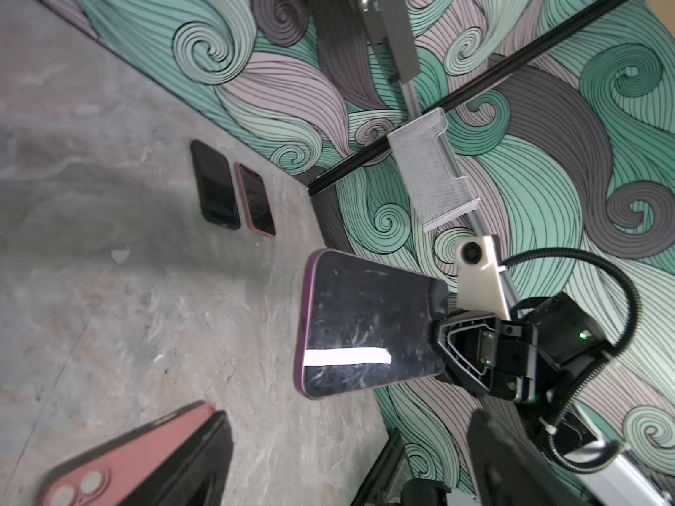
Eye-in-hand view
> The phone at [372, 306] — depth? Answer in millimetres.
Its depth is about 172 mm.
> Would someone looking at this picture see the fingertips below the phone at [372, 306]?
Yes.
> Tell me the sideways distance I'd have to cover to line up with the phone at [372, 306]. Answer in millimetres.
Approximately 17 mm to the right.
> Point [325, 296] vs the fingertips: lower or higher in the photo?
In the photo, point [325, 296] appears higher than the fingertips.
